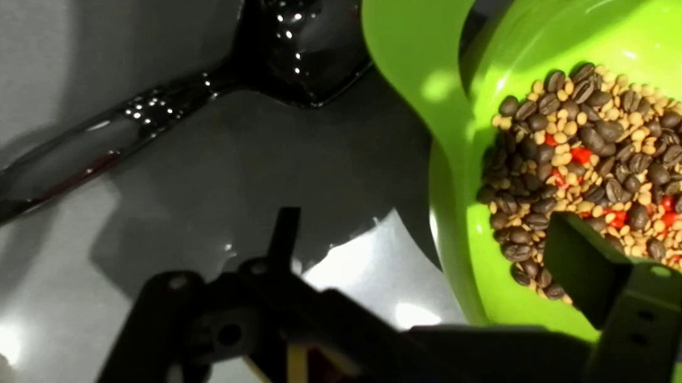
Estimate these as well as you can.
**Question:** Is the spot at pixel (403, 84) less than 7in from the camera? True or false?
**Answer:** True.

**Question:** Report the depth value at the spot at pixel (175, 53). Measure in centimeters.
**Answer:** 20.0cm.

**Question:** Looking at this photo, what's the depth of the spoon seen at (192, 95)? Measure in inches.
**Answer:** 7.5in.

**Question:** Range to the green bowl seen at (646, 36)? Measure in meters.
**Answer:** 0.206m.

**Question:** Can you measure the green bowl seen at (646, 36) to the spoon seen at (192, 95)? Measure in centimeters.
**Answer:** 20.4cm.

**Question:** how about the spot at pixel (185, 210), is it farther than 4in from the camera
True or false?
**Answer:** True.

